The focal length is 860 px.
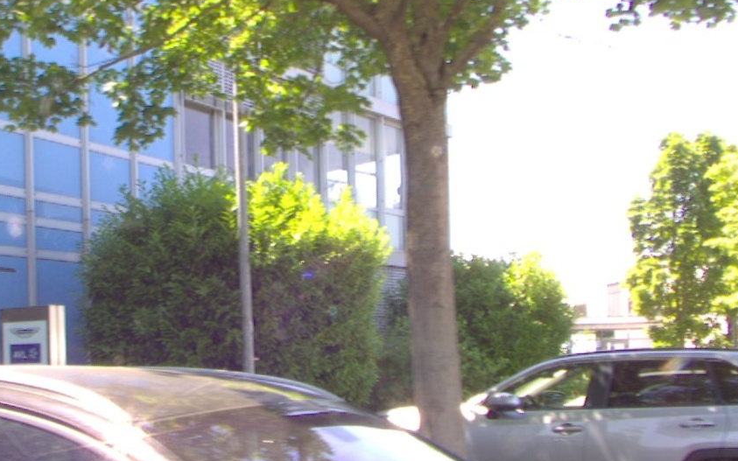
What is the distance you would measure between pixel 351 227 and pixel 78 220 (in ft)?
15.7

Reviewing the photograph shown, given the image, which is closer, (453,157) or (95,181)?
(453,157)

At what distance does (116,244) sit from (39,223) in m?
2.50

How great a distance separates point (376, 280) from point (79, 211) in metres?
5.03

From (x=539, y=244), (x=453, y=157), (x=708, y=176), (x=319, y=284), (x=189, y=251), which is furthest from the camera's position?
(x=708, y=176)

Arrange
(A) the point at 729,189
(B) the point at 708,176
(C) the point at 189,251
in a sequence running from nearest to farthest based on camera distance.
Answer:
(C) the point at 189,251
(A) the point at 729,189
(B) the point at 708,176

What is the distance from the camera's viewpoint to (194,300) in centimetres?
1075

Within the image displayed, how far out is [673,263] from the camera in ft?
95.8

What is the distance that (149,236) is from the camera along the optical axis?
38.3 ft

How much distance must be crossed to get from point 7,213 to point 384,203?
11.4 m

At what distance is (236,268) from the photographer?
36.0 ft

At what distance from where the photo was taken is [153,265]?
1115cm

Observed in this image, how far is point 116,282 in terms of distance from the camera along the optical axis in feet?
37.0

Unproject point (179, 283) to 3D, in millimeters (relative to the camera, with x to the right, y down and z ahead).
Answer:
(-2440, 632, 10830)

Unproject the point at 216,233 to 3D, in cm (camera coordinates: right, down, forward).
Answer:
(-203, 1, 1135)

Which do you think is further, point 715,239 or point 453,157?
point 715,239

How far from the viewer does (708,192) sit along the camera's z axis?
28.8m

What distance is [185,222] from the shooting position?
448 inches

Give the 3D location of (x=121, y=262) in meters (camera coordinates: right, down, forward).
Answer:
(-3.27, 0.37, 11.08)

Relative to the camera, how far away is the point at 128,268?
449 inches

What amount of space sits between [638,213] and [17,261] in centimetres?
2146

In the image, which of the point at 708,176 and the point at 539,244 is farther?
the point at 708,176

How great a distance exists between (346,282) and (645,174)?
19.4m
